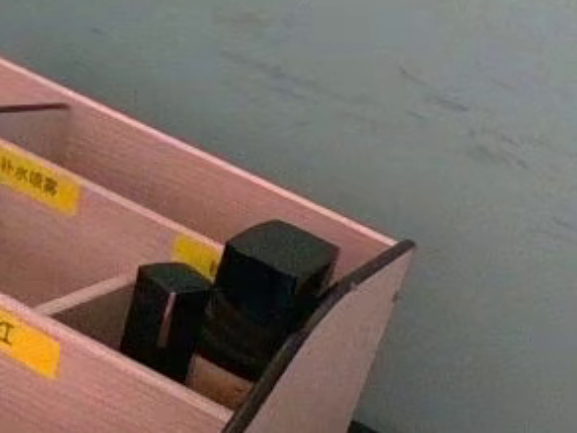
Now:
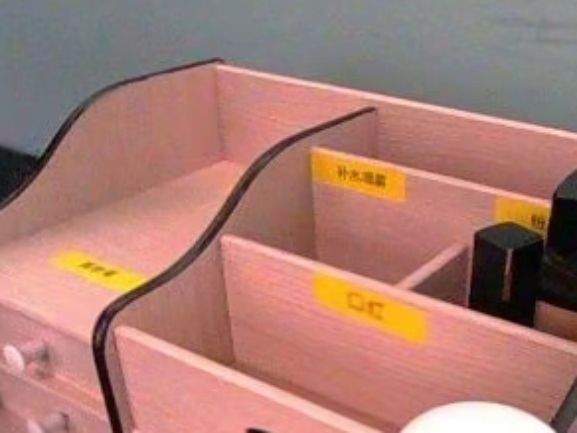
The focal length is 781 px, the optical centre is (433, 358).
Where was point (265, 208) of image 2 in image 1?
out of view
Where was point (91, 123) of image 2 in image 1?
out of view
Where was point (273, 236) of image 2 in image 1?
out of view
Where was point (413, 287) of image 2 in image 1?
[58, 313]
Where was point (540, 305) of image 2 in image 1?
[196, 359]
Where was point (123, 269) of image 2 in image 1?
out of view
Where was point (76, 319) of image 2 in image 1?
out of view
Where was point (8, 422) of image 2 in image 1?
out of view
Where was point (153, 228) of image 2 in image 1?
out of view
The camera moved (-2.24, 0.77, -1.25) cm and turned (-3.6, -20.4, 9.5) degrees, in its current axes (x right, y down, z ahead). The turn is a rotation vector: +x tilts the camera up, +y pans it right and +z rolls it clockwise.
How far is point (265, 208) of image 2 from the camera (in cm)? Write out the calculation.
In image 1: out of view, so can't triangulate
Depth by eye ~ 33.1 cm
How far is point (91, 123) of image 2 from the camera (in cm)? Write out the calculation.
In image 1: out of view, so can't triangulate
Depth by eye ~ 37.0 cm
